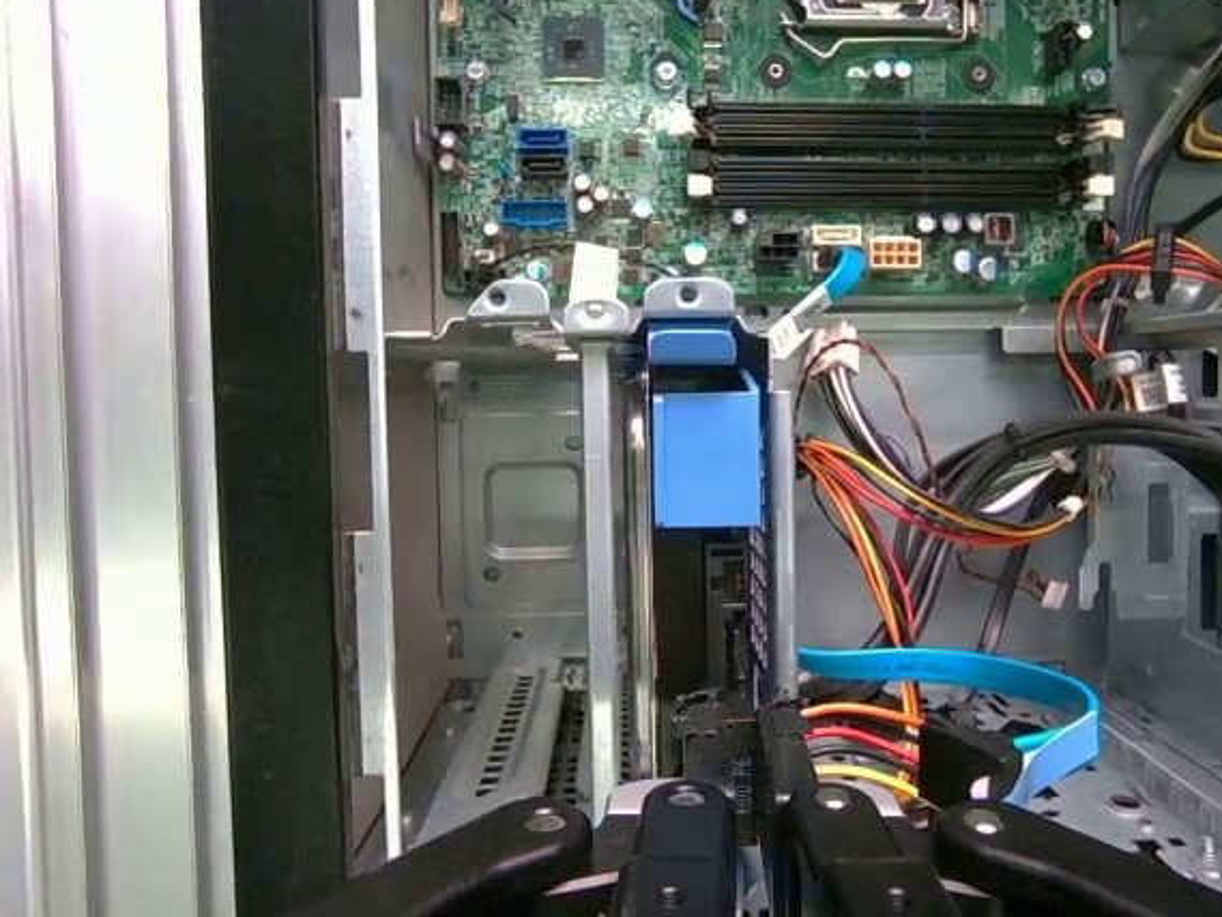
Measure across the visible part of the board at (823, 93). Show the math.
True size ≈ 24.6 cm
Endpoints: (437, 93), (1104, 93)
Size in pixels = 1104 − 437 = 667 px
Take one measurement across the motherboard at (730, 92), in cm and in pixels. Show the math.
True size ≈ 24.8 cm
Endpoints: (434, 92), (1107, 92)
Size in pixels = 1107 − 434 = 673 px
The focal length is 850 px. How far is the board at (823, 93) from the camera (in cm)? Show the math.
Depth = focal length × true size / size in pixels = 850 × 24.6 / 667 = 31.3 cm
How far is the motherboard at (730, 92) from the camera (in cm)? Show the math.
Depth = focal length × true size / size in pixels = 850 × 24.8 / 673 = 31.3 cm
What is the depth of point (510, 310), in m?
0.162
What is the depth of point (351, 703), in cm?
15.0
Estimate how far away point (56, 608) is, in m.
0.312
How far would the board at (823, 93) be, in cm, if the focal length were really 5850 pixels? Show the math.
Depth = focal length × true size / size in pixels = 5850 × 24.6 / 667 = 215.8 cm
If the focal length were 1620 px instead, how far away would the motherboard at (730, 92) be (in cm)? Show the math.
Depth = focal length × true size / size in pixels = 1620 × 24.8 / 673 = 59.7 cm
